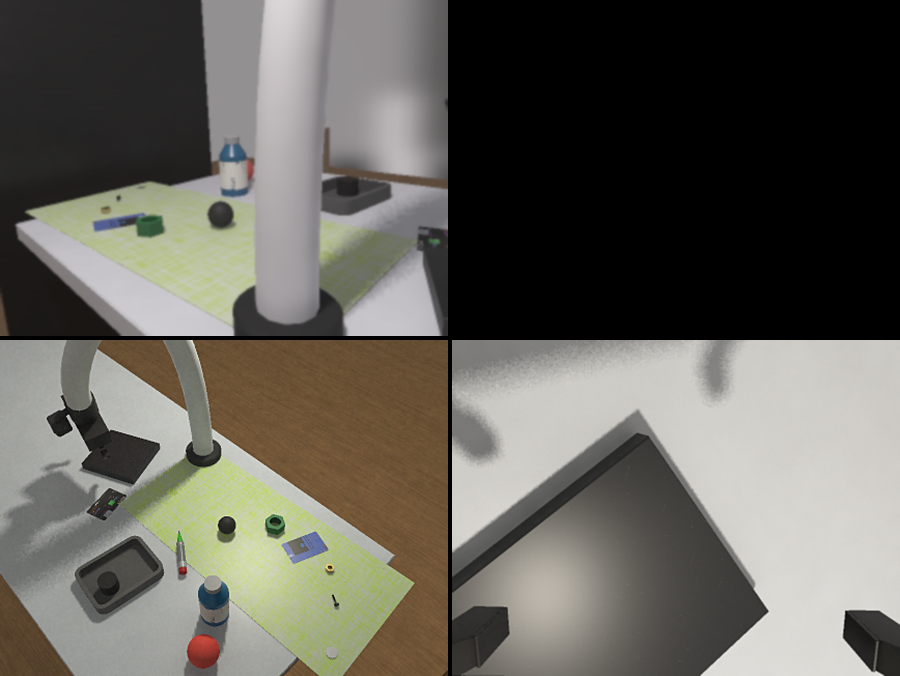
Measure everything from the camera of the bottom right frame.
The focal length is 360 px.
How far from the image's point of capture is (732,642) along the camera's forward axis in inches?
8.75

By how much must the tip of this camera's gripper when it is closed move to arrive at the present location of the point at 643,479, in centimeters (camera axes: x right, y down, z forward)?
(-1.5, -4.8, 6.3)

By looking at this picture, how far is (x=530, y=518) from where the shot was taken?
0.172m

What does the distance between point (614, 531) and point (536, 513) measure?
3.9 centimetres

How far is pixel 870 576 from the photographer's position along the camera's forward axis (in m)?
0.290

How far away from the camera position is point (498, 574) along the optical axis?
0.157 m

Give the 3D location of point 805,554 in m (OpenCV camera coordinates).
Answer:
(0.092, 0.033, 0.255)

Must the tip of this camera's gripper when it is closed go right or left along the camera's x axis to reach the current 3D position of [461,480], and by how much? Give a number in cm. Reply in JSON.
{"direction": "left", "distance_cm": 9.6}

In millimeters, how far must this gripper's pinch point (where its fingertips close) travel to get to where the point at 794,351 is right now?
175

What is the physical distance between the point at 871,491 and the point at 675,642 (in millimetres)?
180

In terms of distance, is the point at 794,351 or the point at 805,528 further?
the point at 805,528

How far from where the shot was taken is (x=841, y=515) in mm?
259

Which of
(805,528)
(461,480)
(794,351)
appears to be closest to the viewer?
(461,480)

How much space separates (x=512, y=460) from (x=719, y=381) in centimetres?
11.4

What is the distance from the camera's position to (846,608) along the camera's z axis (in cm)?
28.9

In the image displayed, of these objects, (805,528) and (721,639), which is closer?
(721,639)

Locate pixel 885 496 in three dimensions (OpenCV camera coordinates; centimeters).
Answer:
(15.9, -0.9, 27.2)

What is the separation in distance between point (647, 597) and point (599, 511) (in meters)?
0.055

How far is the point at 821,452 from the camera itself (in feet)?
0.776

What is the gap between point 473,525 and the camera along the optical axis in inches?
6.59

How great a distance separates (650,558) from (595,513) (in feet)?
0.124

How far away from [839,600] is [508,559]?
0.801 feet

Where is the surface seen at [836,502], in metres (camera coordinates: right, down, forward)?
(0.114, -0.003, 0.254)

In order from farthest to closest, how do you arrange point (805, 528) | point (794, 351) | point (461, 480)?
point (805, 528)
point (794, 351)
point (461, 480)

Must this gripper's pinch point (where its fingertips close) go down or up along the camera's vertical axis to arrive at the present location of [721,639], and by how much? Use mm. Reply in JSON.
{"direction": "down", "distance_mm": 46}

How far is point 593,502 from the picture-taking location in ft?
0.542

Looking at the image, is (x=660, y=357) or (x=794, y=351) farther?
(x=794, y=351)
